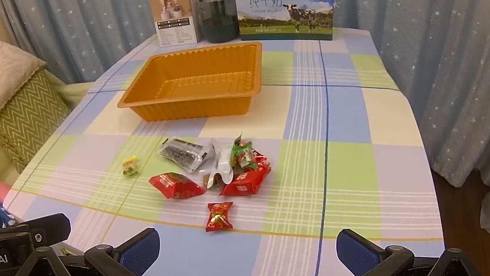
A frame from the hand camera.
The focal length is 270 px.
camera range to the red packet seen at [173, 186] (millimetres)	337
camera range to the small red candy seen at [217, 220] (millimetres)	326
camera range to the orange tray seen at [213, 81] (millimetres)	585
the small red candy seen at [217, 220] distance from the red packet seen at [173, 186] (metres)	0.072
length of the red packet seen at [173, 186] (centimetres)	7.3
